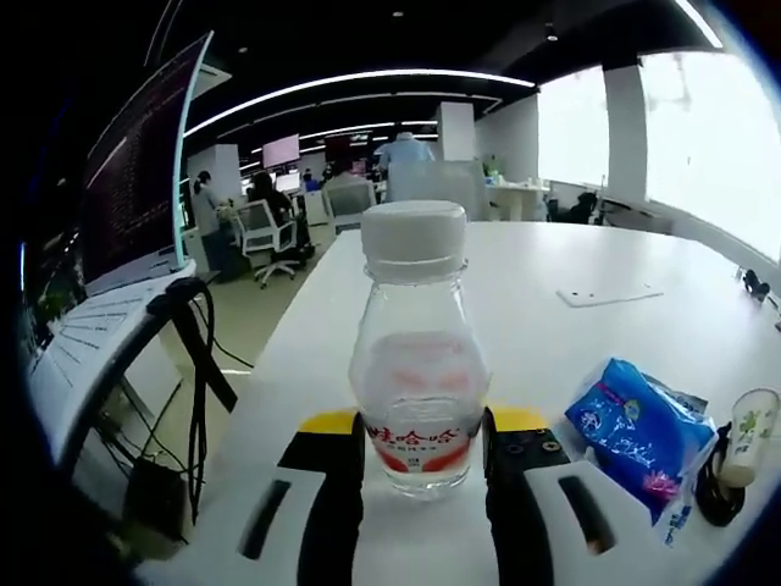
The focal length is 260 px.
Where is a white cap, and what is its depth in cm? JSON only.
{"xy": [413, 238], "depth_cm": 6.7}
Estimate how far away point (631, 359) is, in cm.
22.8
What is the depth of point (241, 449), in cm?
16.4
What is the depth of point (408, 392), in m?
0.081
